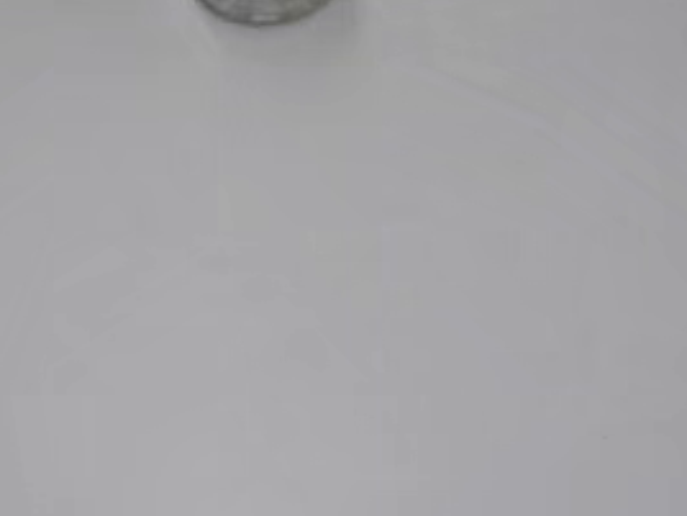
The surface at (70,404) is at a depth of 38.1 cm.
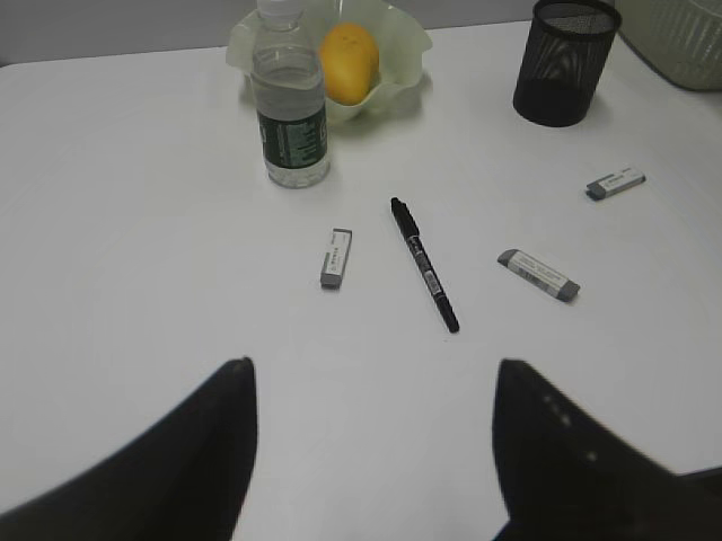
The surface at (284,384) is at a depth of 38.0 cm.
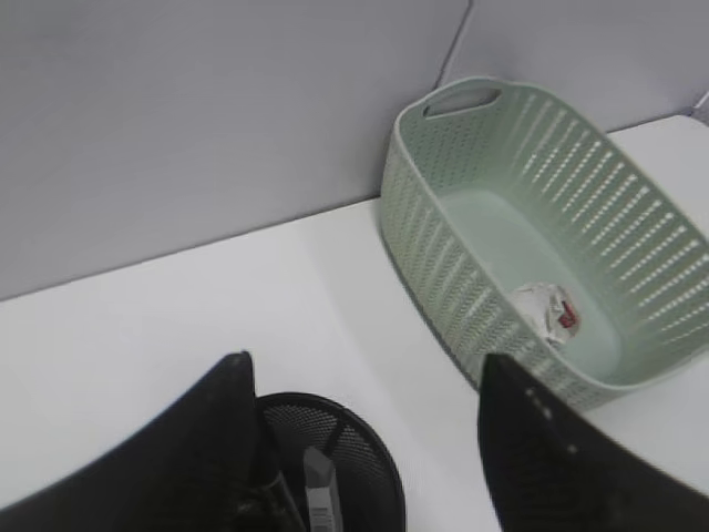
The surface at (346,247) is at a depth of 37.3 cm.
